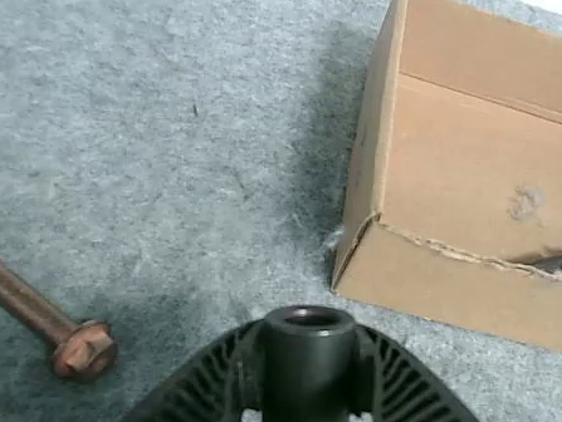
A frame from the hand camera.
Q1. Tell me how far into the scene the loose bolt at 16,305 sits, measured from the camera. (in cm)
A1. 18.4 centimetres.

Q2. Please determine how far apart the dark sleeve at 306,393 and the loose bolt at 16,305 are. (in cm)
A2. 11.4 centimetres.

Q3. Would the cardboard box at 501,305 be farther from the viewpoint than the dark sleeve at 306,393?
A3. Yes.

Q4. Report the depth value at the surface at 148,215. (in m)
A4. 0.222 metres.

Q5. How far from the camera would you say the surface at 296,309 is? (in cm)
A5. 12.0 centimetres.

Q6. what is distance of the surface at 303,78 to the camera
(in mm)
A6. 293 millimetres.

